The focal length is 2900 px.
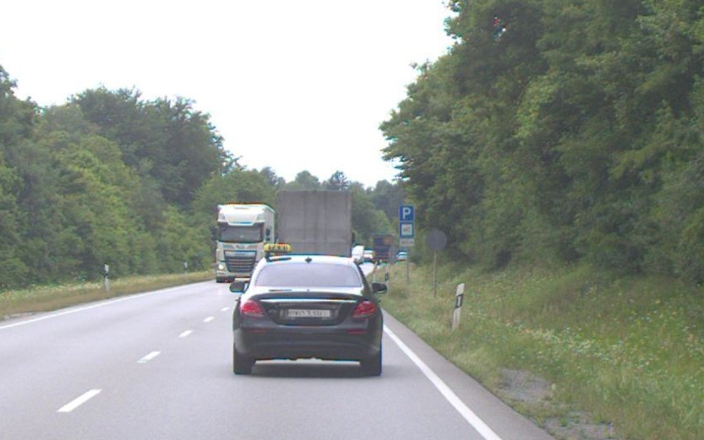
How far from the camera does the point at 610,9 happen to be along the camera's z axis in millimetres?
59536

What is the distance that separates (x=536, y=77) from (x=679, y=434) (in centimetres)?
4805

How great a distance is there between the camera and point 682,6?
50087mm

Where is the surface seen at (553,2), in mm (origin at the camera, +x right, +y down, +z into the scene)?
(4486, -4802, 64397)

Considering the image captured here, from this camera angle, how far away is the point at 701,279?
52.4 meters

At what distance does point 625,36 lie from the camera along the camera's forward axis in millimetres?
53673

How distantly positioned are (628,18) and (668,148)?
336cm

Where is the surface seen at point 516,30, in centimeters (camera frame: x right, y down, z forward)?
(388, -443, 6848)

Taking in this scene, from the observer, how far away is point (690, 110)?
46973 millimetres

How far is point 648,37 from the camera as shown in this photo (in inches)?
2090

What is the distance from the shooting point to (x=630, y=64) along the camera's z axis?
2064 inches

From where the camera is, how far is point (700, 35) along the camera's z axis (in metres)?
49.3

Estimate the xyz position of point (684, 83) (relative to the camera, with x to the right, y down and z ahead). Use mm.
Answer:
(6110, -2493, 53423)

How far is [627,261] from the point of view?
2591 inches
